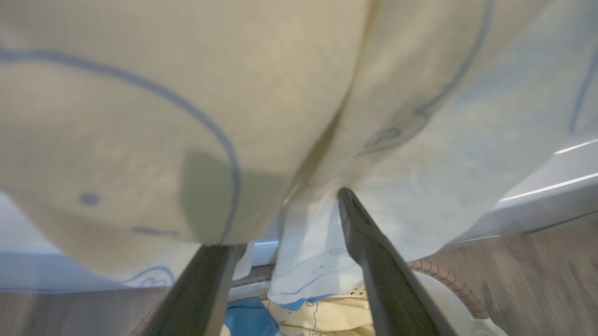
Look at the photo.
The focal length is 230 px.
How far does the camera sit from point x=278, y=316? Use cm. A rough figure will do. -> 25 cm
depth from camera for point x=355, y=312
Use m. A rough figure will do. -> 0.26 m
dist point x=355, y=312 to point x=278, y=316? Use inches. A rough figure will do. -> 3 in
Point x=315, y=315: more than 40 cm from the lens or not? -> no
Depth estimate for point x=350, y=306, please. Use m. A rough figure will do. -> 0.26 m
